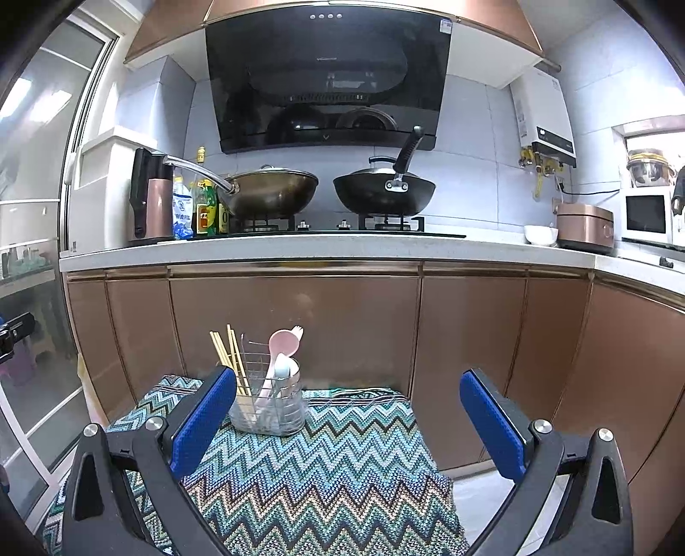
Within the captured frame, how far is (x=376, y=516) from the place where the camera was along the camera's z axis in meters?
0.25

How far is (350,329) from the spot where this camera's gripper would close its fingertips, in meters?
0.42

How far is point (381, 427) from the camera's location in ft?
1.44

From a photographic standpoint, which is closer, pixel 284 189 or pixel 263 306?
pixel 263 306

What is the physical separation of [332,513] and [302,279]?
41.9 centimetres

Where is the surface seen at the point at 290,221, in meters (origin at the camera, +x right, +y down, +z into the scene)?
(-0.185, -0.222, 0.805)

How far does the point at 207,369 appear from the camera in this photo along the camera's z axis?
1.853 ft

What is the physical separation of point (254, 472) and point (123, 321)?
21.79 inches

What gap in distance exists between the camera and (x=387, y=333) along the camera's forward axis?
55.8cm

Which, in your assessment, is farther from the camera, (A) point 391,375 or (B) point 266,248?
(A) point 391,375

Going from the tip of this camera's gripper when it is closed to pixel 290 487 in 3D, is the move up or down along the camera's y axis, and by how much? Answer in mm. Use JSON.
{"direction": "down", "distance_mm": 249}

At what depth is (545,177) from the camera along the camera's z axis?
1.02 m

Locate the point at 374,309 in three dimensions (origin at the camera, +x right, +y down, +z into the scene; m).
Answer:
(0.054, 0.037, 0.543)

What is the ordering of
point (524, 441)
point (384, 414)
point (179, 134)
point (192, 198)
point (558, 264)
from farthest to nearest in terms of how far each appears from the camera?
1. point (179, 134)
2. point (192, 198)
3. point (558, 264)
4. point (384, 414)
5. point (524, 441)

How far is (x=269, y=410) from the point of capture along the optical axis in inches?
15.63

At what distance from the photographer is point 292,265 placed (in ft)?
1.68

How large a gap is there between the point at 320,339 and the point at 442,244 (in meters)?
0.32

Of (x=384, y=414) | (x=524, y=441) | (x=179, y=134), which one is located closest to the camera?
(x=524, y=441)

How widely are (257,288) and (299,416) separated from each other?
266 mm

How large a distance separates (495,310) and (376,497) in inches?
18.84

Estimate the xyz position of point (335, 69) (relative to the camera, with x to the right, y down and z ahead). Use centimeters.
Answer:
(-4.4, -76.3, 66.8)

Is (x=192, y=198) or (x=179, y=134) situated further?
(x=179, y=134)

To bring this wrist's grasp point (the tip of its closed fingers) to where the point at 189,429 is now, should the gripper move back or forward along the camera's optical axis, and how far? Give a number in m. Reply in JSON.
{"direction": "back", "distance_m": 0.061}

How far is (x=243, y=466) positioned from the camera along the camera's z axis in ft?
1.07

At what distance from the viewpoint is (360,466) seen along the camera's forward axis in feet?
1.14

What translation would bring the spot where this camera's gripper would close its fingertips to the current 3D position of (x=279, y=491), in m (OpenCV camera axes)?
(-0.101, 0.252, 0.161)

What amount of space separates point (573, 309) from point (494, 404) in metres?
0.79
